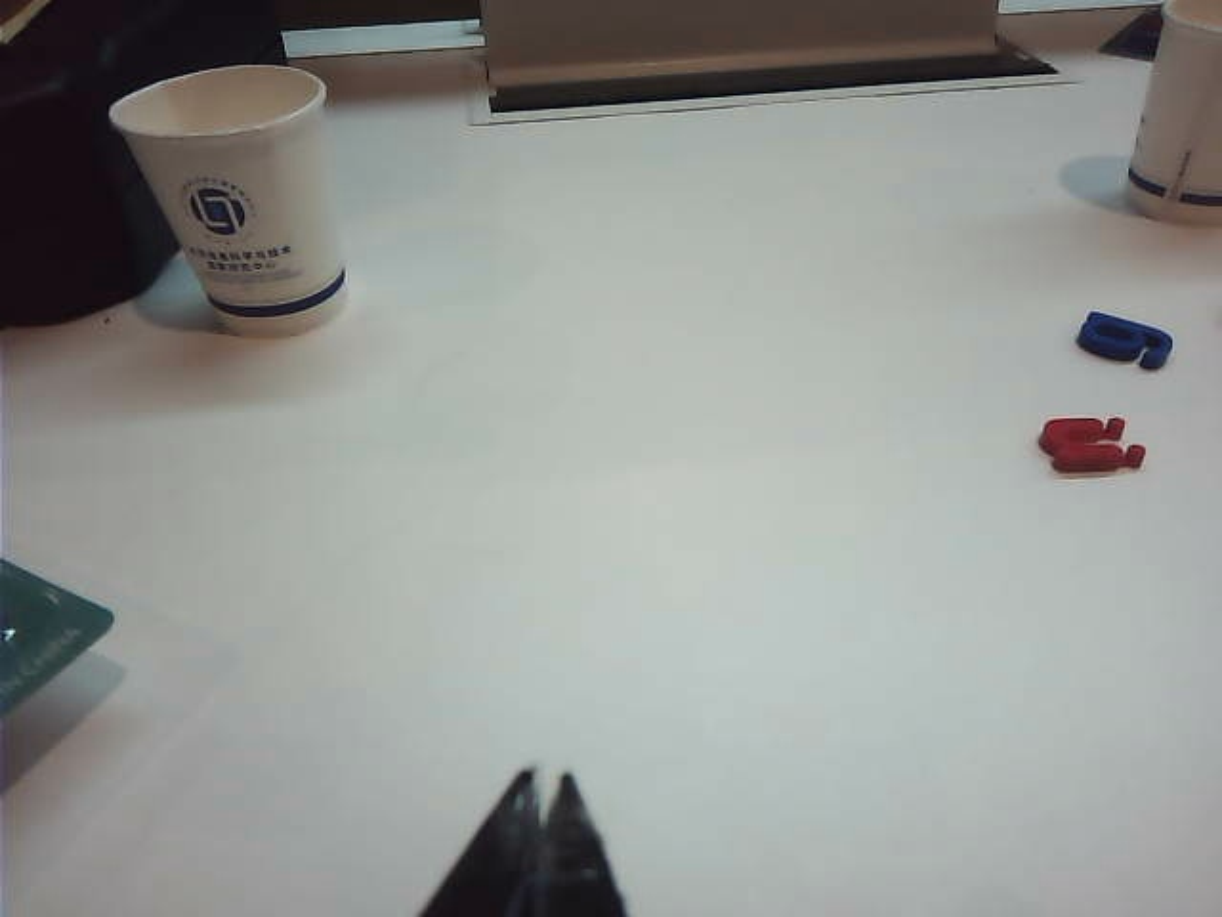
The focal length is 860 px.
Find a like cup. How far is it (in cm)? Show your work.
Location: (231, 191)
Edges: (214, 70), (243, 334)
Size in the image = √((243 − 214)² + (334 − 70)²) = 266 px
Actual size ≈ 10.2 cm
Distance = focal length × actual size / size in the image = 860 × 10.2 / 266 = 33.0 cm
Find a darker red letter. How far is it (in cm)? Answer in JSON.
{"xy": [1093, 446], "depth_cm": 28.3}
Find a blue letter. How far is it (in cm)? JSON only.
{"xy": [1125, 339], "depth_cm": 33.4}
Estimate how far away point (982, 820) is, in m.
0.20
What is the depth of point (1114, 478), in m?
0.28
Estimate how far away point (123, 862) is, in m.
0.19
